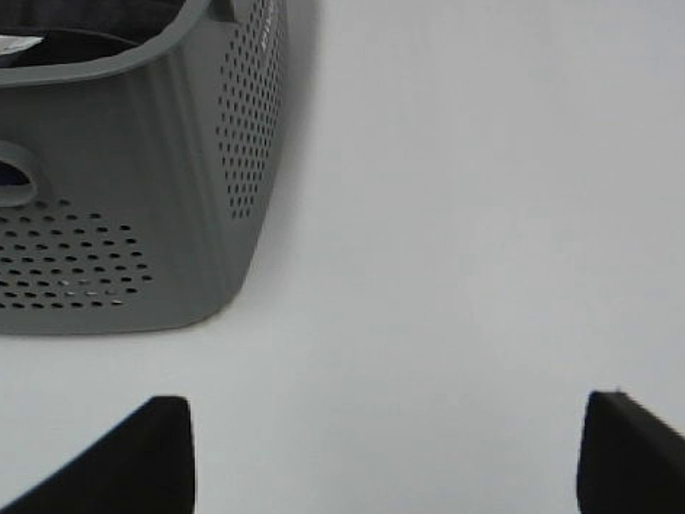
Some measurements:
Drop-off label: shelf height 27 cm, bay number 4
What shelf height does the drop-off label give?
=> The label gives a shelf height of 27 cm.
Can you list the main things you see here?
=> A grey basket, a pale surface, two black gripper fingers
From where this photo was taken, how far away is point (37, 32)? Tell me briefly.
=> Looking through the camera, point (37, 32) is about 16.7 in away.
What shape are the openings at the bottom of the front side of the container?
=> Small ovals
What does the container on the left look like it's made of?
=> It looks like it's made of plastic.
